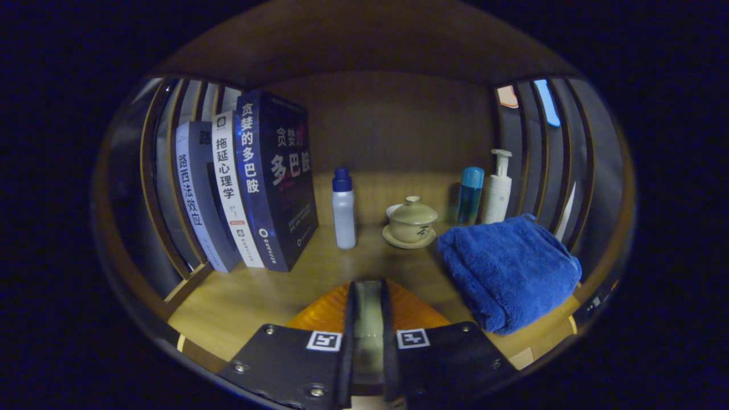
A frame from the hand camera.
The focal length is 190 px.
Question: What distance is pixel column 401, row 317 from the camera at? Report lengths in centimeters.
Answer: approximately 8.9cm

Question: What distance is the folded blue towel @ column 508, row 270 from the camera at? Report lengths in centimeters.
Answer: approximately 13.8cm

Question: What distance is the small blue-capped bottle @ column 344, row 209 from the camera at? Report lengths in centimeters.
Answer: approximately 26.0cm

Question: What distance is the blue tube @ column 471, row 195 from the camera at? Report lengths in centimeters.
Answer: approximately 27.1cm

Question: What distance is the white pump bottle @ column 498, row 188 from the camera at? Report lengths in centimeters.
Answer: approximately 26.8cm

Question: What distance is the saucer @ column 409, row 245 from the camera at? Report lengths in centimeters.
Answer: approximately 27.0cm

